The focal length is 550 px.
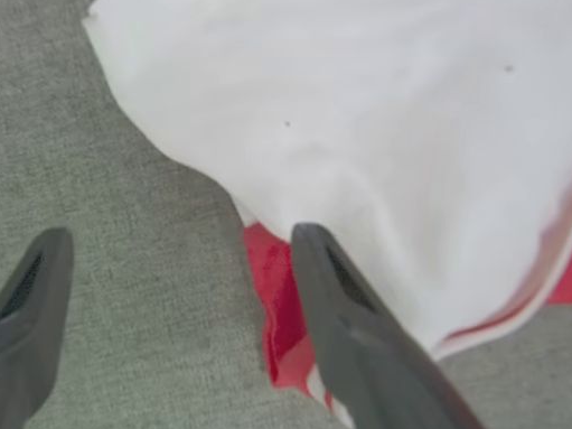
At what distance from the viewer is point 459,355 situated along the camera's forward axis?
158mm

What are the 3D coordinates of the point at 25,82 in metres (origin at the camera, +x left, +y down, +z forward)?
(0.069, -0.035, 0.133)

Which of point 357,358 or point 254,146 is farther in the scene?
point 254,146

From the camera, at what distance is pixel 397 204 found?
145mm

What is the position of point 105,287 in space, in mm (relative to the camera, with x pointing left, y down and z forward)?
(47, 19, 139)

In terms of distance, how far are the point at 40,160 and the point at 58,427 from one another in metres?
0.069

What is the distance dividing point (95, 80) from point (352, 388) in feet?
0.326

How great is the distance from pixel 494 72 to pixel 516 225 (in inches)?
1.53

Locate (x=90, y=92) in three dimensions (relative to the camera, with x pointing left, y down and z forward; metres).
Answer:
(0.051, -0.032, 0.136)

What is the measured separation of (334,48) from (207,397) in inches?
3.74

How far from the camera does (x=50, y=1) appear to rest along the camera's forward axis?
13.4 cm

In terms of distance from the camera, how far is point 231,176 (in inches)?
5.38

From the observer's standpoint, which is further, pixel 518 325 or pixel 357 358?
pixel 518 325

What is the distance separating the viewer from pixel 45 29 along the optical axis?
0.439 feet

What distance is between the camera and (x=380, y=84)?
14.2 centimetres

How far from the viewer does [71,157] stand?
13.6 cm

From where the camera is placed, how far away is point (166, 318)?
142mm

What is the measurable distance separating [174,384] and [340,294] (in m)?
0.074

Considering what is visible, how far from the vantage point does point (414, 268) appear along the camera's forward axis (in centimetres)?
14.5

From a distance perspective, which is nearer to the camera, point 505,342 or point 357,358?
point 357,358

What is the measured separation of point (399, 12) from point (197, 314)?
93mm
